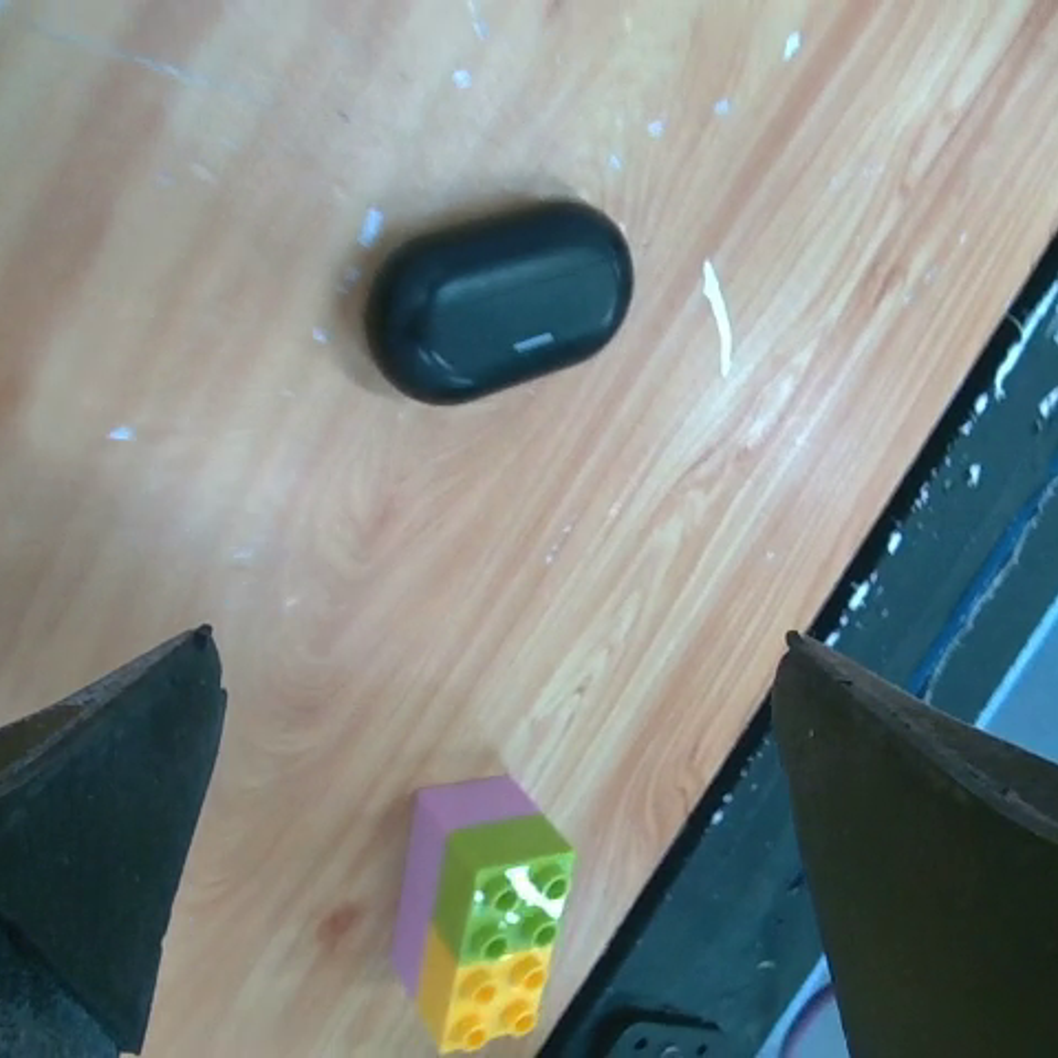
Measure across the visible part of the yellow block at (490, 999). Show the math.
Real size ≈ 3.5 cm
Opposite edges: (420, 989), (537, 1007)
Apparent size = √((537 − 420)² + (1007 − 989)²) = 118 px
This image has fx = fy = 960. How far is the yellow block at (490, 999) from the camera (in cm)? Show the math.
Depth = focal length × real size / apparent size = 960 × 3.5 / 118 = 28.5 cm
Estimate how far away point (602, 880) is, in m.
0.34
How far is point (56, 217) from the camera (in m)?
0.18
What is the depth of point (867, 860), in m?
0.11
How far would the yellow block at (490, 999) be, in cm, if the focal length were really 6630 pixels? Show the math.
Depth = focal length × real size / apparent size = 6630 × 3.5 / 118 = 196.7 cm
